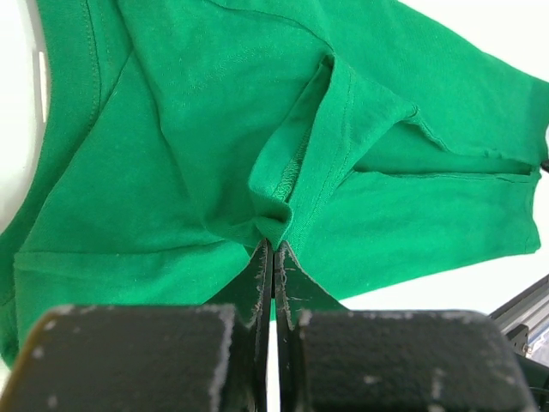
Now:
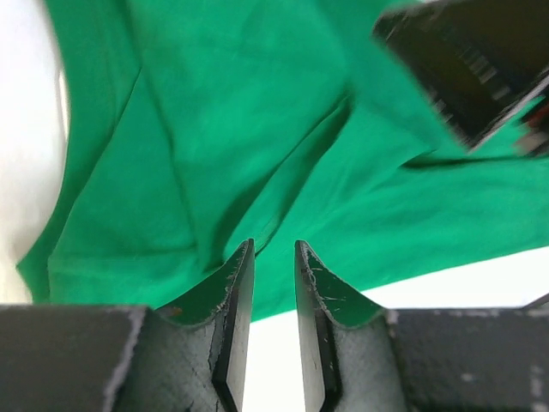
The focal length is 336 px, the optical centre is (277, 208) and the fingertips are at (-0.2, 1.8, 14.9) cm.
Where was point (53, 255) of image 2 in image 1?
[21, 251]
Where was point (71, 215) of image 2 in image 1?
[45, 207]
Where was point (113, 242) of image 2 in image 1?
[93, 238]
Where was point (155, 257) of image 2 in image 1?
[139, 256]
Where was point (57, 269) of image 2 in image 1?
[24, 268]
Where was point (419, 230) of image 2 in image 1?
[397, 237]
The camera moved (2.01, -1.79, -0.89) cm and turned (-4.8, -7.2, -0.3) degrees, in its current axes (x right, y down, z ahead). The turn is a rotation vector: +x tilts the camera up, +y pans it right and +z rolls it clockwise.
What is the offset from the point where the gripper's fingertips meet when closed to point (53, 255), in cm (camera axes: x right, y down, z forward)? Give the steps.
Same point in image 1: (21, 251)
Lens distortion: small
With the camera's turn undone = (21, 251) rotated by (4.8, 7.2, 0.3) degrees = (83, 219)
Parallax in y = 219 - 255 = -36 px
Pixels from centre = 219 - 208 = 11 px
Depth = (focal length * move down - pixels from centre * move ahead) / parallax = (336 * (-1.79) - 11 * (-0.89)) / (-36) = (-601.44 - (-9.79)) / (-36) = -591.65 / (-36) = 16.4 cm
Right of the camera ~ -11.1 cm
Down from the camera ~ 2.3 cm
From the fingertips = (right, down, depth) - fingertips = (-11.1, 2.3, 16.4) - (-0.2, 1.8, 14.9) = (-10.9, 0.5, 1.5) cm
Between the fingers? no
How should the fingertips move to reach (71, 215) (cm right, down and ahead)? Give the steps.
Same point in image 1: (45, 207)
Lens distortion: small
With the camera's turn undone = (45, 207) rotated by (4.8, 7.2, 0.3) degrees = (102, 179)
Parallax in y = 179 - 215 = -36 px
Pixels from centre = 179 - 208 = -29 px
Depth = (focal length * move down - pixels from centre * move ahead) / parallax = (336 * (-1.79) - (-29) * (-0.89)) / (-36) = (-601.44 - 25.81) / (-36) = -627.25 / (-36) = 17.4 cm
Right of the camera = (x - centre x) * depth / focal length = (71 - 277) * 17.4 / 336 = -10.7 cm
Down from the camera = (y - centre y) * depth / focal length = (215 - 208) * 17.4 / 336 = 0.4 cm
From the fingertips = (right, down, depth) - fingertips = (-10.7, 0.4, 17.4) - (-0.2, 1.8, 14.9) = (-10.5, -1.4, 2.5) cm
Between the fingers? no
